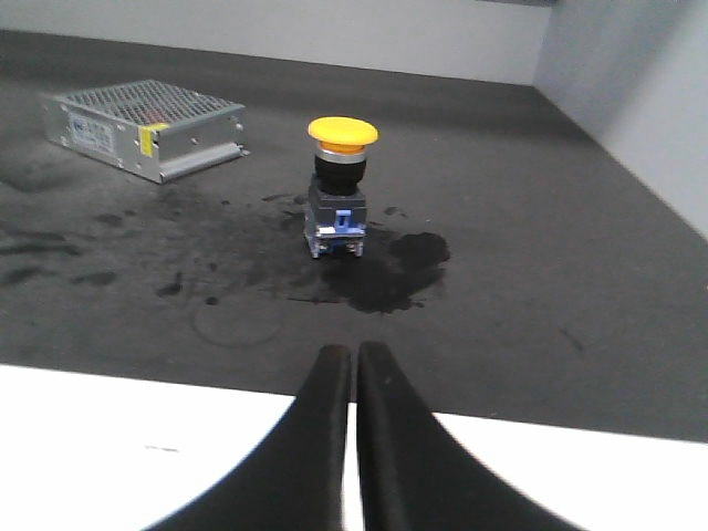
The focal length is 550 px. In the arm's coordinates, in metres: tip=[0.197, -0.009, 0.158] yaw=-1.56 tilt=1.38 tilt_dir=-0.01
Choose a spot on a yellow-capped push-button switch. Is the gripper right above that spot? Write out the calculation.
Yellow-capped push-button switch: at (340, 135)
Where the gripper would land: below the picture
Offset right in the picture: about -0.003 m
Offset up in the picture: about 0.197 m
Picture right, in the arm's axes = (cos(yaw), sin(yaw)) = (cos(-1.56), sin(-1.56)) = (0.011, -1.000)
Picture up, in the arm's axes = (-sin(yaw), cos(yaw)) = (1.000, 0.011)
Move = offset right * picture right + offset up * picture up = -0.003 * (0.011, -1.000) + 0.197 * (1.000, 0.011) = (0.197, 0.005) m
New position = tip + move = (0.197, -0.009) + (0.197, 0.005) = (0.394, -0.004) m
Distance to move = sqrt(0.197^2 + 0.005^2) = 0.197 m
Lined up (within 0.02 m)? 0.197 >= 0.02, so no
